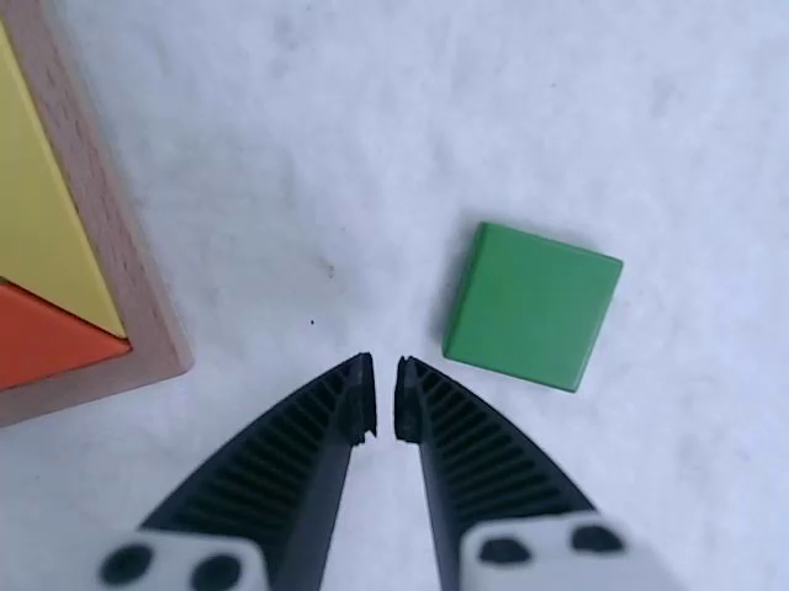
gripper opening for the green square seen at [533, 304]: 3.7 centimetres
